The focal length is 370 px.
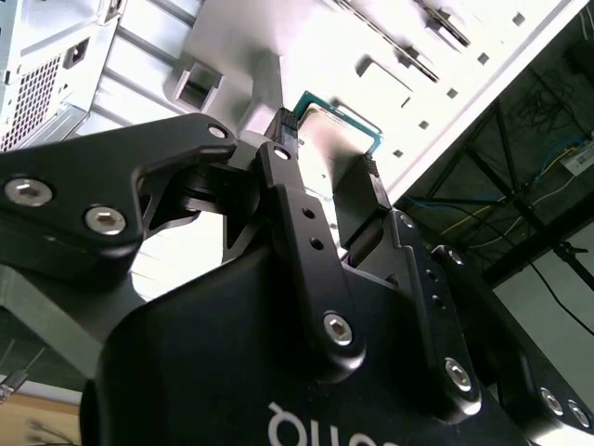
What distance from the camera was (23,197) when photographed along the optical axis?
62 millimetres

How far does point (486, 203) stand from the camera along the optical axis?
117.6cm

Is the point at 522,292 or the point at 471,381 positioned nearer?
the point at 471,381

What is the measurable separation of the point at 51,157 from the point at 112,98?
319mm

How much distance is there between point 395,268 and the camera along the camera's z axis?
0.349 feet

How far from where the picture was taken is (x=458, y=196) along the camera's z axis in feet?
4.795

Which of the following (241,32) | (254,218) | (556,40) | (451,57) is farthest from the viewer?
(556,40)

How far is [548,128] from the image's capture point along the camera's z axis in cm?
132.6

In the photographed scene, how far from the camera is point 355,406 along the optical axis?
0.065 m

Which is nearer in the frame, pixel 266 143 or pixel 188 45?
pixel 266 143

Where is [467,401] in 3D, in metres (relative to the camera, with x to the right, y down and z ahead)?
(0.033, 0.035, 0.070)

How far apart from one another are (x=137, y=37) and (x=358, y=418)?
0.351 meters

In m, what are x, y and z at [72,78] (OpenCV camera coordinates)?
(-0.185, -0.119, 0.303)

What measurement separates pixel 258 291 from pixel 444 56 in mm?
344

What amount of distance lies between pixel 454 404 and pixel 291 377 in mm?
32

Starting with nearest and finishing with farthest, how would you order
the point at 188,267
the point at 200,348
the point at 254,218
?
the point at 200,348 < the point at 254,218 < the point at 188,267

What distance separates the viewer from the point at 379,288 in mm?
95

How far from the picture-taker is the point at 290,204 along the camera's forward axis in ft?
0.300

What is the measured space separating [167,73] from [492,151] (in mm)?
1324

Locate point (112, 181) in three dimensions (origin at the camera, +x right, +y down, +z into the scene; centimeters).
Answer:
(-3.7, -0.8, 7.5)

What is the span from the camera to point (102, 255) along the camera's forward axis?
0.208 ft

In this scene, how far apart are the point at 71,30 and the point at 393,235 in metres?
0.221

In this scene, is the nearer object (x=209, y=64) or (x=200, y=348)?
(x=200, y=348)
